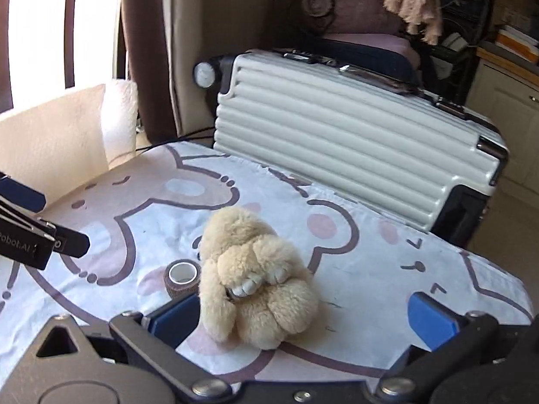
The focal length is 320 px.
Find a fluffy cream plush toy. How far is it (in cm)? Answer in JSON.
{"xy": [255, 285], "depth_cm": 27.5}
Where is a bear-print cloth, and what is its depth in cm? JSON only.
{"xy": [144, 214], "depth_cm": 39.9}
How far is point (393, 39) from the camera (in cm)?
61.1
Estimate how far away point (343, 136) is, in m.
0.472
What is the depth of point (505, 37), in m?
0.999
